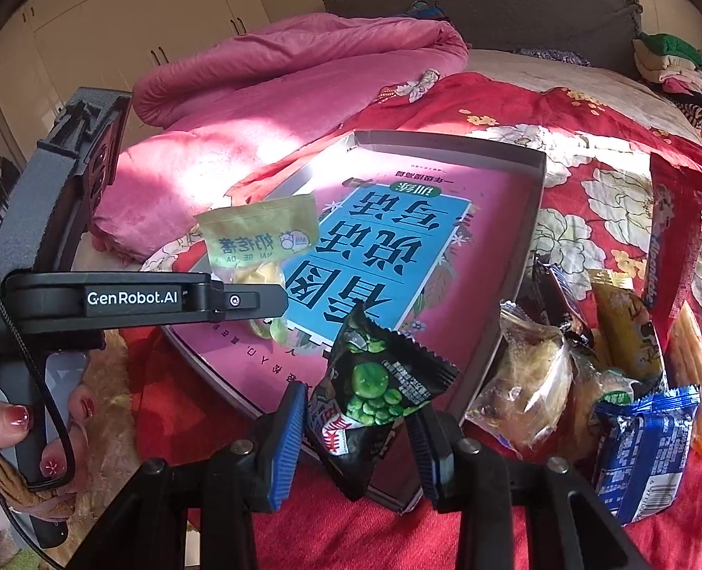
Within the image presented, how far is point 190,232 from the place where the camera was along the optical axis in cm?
37.4

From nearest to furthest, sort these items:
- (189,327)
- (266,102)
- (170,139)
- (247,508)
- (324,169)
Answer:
(247,508)
(189,327)
(324,169)
(170,139)
(266,102)

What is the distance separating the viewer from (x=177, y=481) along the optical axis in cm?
6.1

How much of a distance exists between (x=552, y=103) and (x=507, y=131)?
8.87 inches

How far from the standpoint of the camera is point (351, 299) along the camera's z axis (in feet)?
0.659

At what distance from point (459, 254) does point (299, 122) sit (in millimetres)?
346

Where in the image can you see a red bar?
[671, 242]

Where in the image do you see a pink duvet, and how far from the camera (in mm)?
[271,104], 427 mm

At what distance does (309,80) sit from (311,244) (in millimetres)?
522

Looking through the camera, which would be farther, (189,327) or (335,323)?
(189,327)

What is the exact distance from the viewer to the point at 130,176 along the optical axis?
309 mm

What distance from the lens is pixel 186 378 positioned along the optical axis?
0.194 m

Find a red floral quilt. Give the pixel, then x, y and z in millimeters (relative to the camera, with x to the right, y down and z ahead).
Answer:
(582,198), at (213, -87, 212)

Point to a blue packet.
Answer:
(646, 449)

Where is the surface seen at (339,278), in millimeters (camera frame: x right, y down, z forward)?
(-8, -5, 217)

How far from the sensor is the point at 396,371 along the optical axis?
0.297ft

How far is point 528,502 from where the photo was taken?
0.185ft

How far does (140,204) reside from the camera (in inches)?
12.39

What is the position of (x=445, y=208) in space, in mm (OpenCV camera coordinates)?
(78, -66, 241)

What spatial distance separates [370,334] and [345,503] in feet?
0.299

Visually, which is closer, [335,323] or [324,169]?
[335,323]
